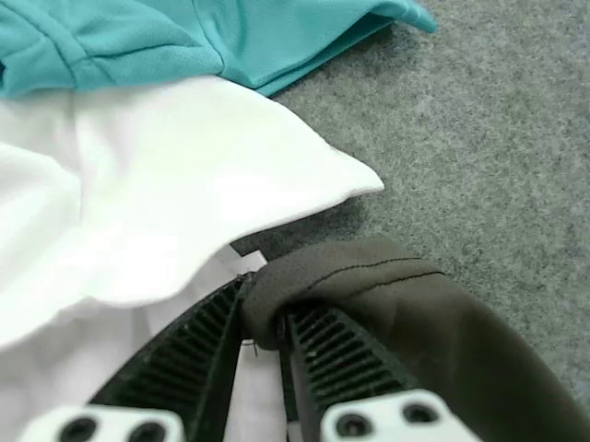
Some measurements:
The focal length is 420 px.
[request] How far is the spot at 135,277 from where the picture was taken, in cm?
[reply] 11.2 centimeters
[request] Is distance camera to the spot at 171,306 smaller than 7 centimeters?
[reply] no
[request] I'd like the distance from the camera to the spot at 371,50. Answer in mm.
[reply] 169 millimeters
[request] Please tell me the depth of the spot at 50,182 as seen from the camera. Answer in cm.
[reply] 11.8 centimeters
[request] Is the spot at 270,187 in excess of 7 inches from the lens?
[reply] no
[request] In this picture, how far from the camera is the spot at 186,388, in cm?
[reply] 8.6 centimeters
